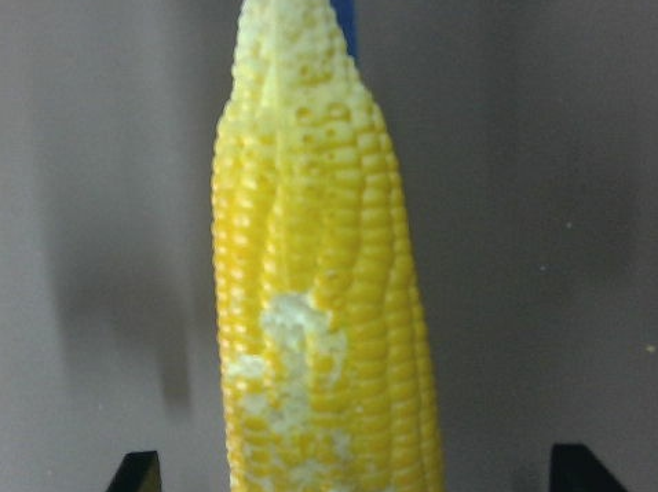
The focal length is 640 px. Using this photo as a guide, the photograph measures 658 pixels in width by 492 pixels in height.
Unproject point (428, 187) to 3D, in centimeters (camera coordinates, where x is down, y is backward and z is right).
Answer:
(-1.5, -17.0, 2.6)

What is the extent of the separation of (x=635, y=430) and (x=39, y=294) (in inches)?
6.76

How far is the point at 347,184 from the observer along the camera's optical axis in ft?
0.415

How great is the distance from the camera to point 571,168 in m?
0.170

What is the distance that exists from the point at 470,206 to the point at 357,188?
0.178 ft

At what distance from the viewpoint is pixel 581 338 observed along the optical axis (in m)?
0.180

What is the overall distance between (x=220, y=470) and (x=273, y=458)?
59 millimetres

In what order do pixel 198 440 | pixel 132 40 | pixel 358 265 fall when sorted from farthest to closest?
pixel 198 440 → pixel 132 40 → pixel 358 265

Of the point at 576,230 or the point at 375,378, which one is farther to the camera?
the point at 576,230

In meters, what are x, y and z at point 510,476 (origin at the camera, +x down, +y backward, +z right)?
(0.067, -0.189, 0.052)

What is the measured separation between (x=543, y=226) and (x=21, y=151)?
0.456 ft

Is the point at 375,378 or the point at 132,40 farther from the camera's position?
the point at 132,40

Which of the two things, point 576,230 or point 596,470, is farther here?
point 576,230

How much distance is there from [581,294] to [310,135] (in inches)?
3.79

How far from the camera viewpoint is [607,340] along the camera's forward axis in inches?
7.12

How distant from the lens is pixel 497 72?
0.164 meters

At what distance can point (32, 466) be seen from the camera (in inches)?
7.16

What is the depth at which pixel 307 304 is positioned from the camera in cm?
12.8

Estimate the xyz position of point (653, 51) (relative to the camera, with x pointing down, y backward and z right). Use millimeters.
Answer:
(-50, -165, 82)

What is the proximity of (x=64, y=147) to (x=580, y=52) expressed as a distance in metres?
0.135

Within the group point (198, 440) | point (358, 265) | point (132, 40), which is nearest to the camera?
point (358, 265)

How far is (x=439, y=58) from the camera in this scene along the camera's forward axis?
16.3 centimetres

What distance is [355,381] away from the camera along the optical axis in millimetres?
130
